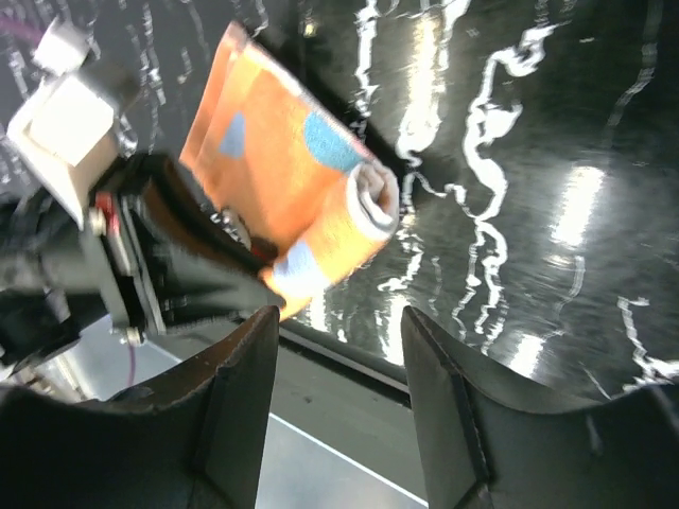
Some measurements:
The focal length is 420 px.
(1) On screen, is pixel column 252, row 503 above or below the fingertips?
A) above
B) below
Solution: B)
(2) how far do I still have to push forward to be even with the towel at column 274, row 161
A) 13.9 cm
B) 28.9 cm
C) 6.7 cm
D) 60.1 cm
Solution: A)
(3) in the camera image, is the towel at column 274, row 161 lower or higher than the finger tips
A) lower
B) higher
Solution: B)
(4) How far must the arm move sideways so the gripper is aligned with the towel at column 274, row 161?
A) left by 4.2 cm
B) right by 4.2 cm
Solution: A)
